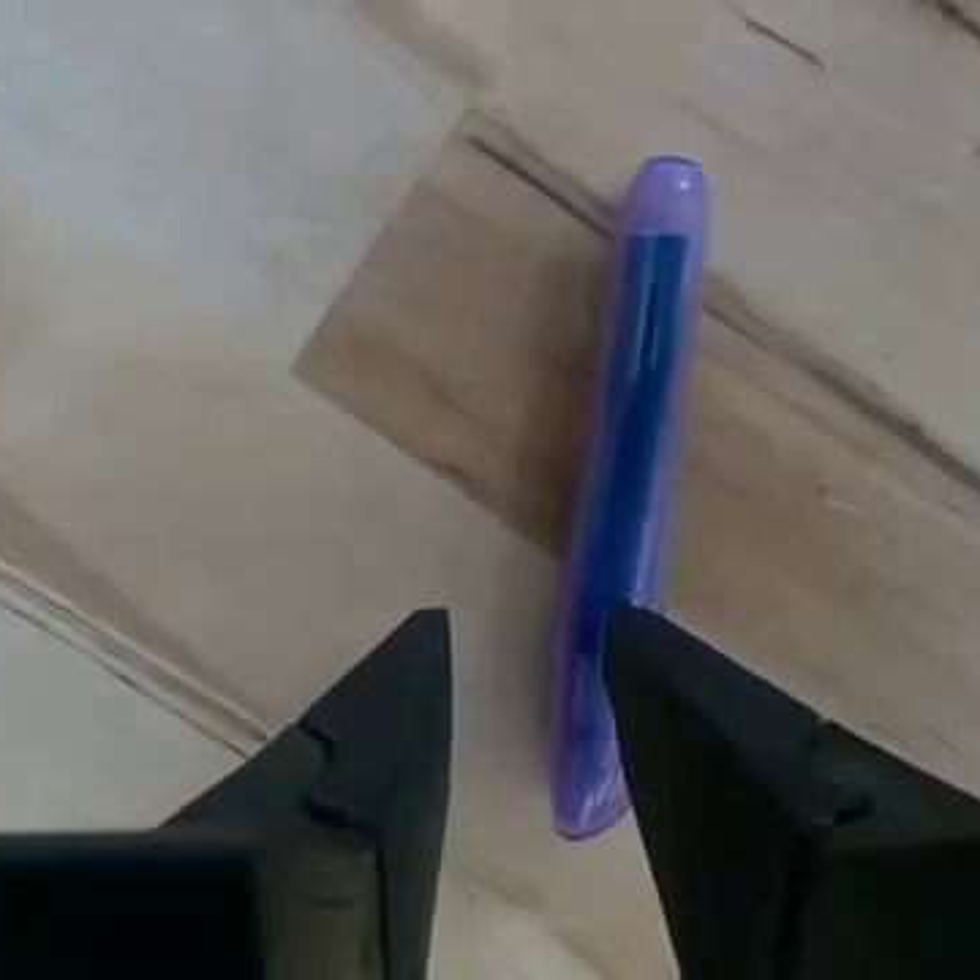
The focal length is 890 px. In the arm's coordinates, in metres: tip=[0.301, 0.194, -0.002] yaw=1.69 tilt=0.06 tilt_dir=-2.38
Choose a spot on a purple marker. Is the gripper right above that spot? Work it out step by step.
Purple marker: at (619, 507)
Going straight down, the gripper lands at: (538, 624)
Gap right in the image ≈ 0.009 m
Gap up in the image ≈ 0.018 m
Image right, in the arm's axes = (cos(yaw), sin(yaw)) = (cos(1.69), sin(1.69)) = (-0.119, 0.993)
Image up, in the arm's axes = (-sin(yaw), cos(yaw)) = (-0.993, -0.119)
Move = gap right * image right + gap up * image up = 0.009 * (-0.119, 0.993) + 0.018 * (-0.993, -0.119) = (-0.019, 0.007) m
New position = tip + move = (0.301, 0.194) + (-0.019, 0.007) = (0.282, 0.201) m
Distance to move = sqrt((-0.019)^2 + 0.007^2) = 0.02025 m
Lined up (within 0.02 m)? 0.02025 >= 0.02, so no
